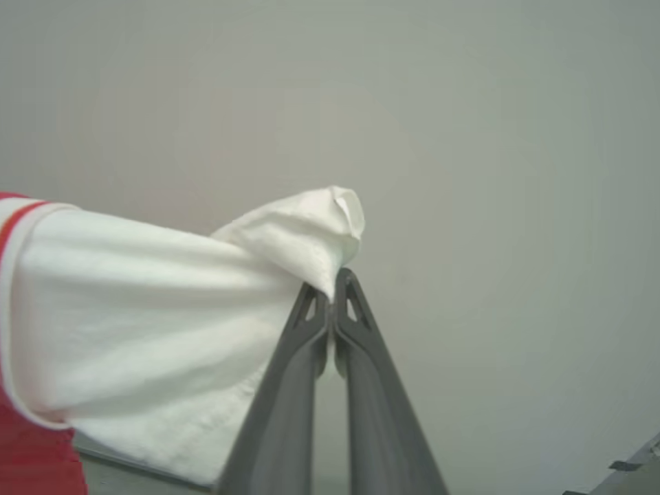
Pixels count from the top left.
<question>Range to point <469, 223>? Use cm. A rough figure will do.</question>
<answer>34</answer>
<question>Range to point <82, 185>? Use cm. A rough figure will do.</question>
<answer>33</answer>
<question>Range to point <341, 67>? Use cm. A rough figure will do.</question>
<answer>29</answer>
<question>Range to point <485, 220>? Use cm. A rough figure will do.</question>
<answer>34</answer>
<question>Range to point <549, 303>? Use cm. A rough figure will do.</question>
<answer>38</answer>
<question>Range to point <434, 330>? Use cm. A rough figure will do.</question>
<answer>40</answer>
